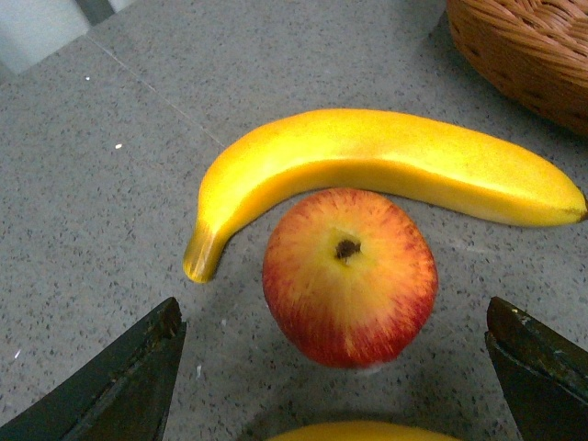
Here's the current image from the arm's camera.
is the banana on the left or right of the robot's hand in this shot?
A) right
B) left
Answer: A
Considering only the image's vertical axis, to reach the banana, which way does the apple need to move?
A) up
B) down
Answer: A
